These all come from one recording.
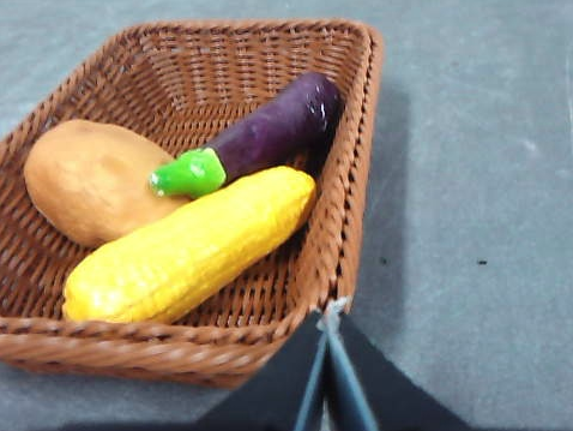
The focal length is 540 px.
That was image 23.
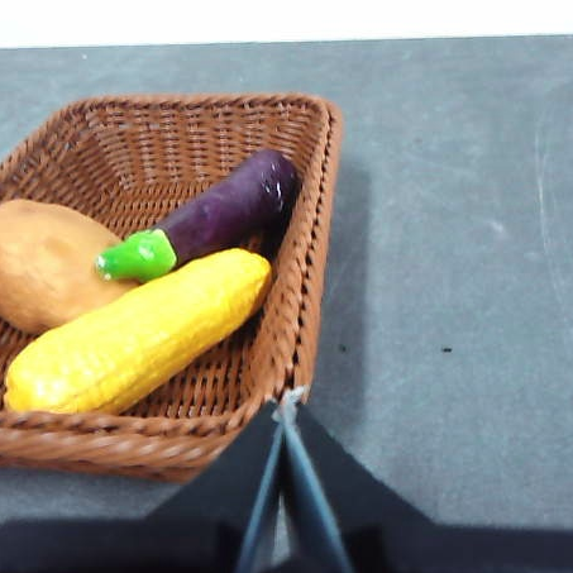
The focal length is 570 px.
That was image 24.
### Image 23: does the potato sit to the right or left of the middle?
left

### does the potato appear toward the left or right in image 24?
left

